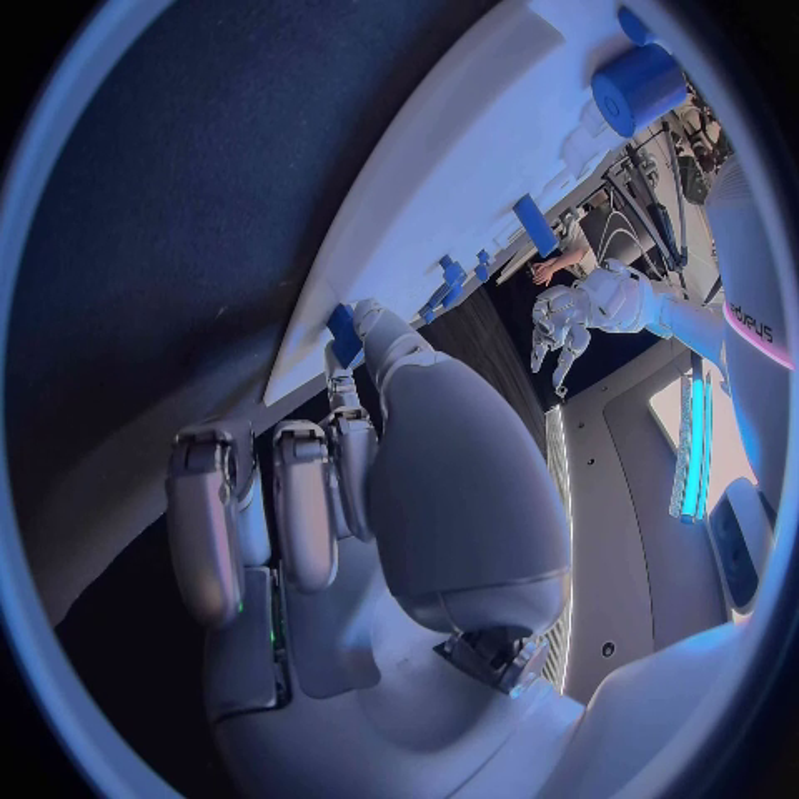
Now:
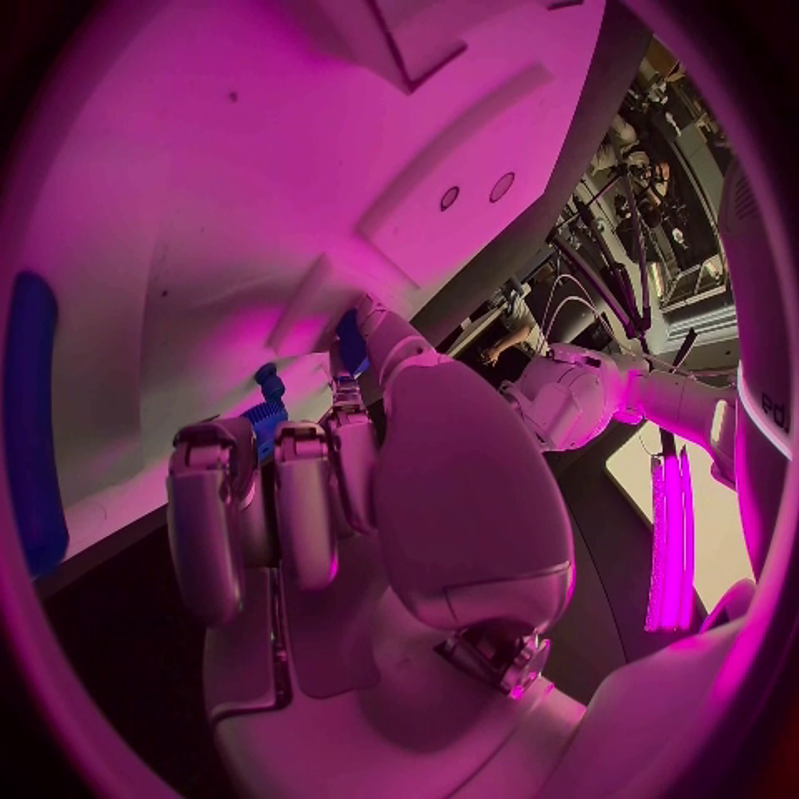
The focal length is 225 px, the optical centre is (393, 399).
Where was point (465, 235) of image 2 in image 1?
[558, 195]
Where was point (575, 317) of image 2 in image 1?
[625, 246]
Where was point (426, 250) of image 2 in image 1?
[545, 204]
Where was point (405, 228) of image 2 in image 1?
[545, 198]
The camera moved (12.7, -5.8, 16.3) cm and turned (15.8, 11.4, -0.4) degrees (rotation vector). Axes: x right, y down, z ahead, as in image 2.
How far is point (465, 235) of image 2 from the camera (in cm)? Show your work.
Same point in image 1: (558, 195)
Lens distortion: too large to triangulate
Estimated depth: about 14.2 cm
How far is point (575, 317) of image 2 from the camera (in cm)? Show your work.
Same point in image 1: (625, 246)
Lens distortion: too large to triangulate
Estimated depth: about 105.4 cm
